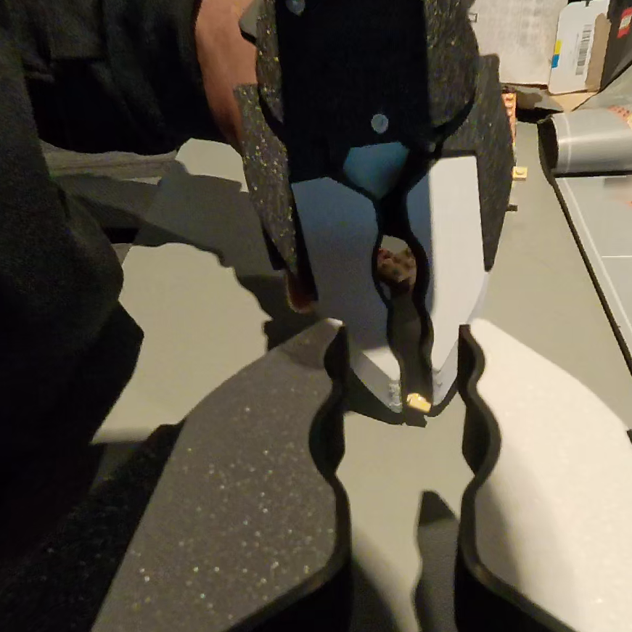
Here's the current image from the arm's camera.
Input: Less than 5in from the camera: is that where point <54, 556> is?
Output: Yes.
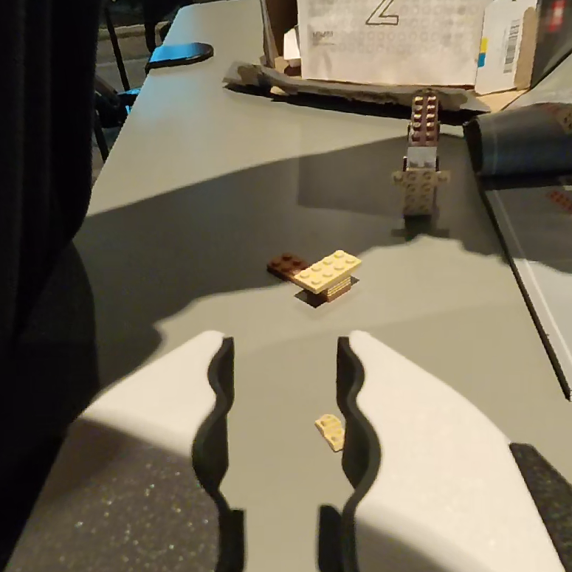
Input: Less than 8.6in from the camera: is that where the grey table at <207, 210> is?
Output: No.
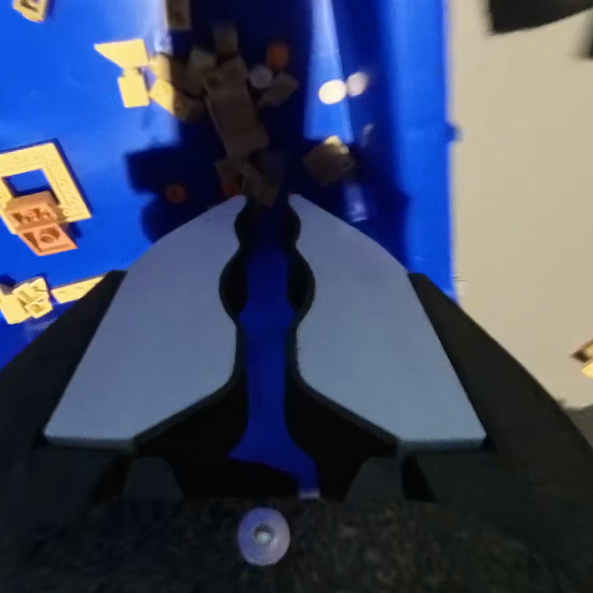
Input: Less than 5in from the camera: is that where point <324, 155> is?
Output: No.
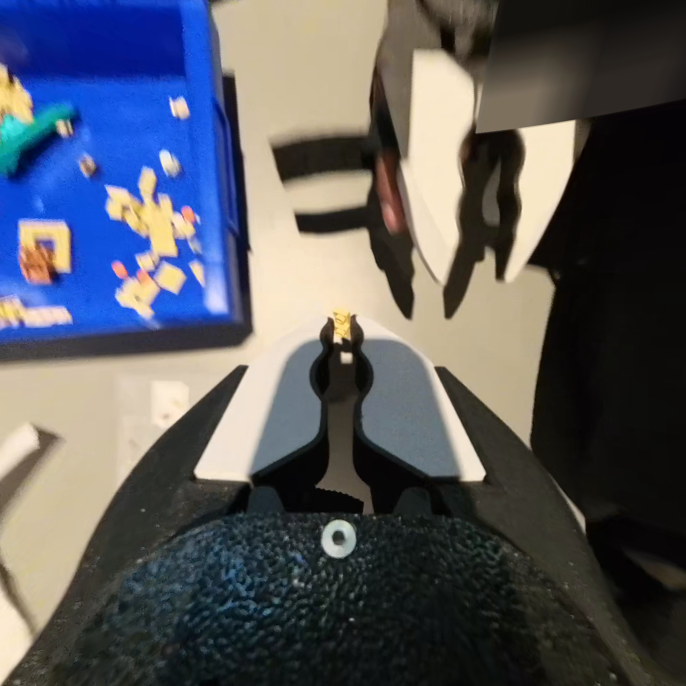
Input: Less than 18in from the camera: is that where the blue bin at <219, 155> is?
Output: Yes.
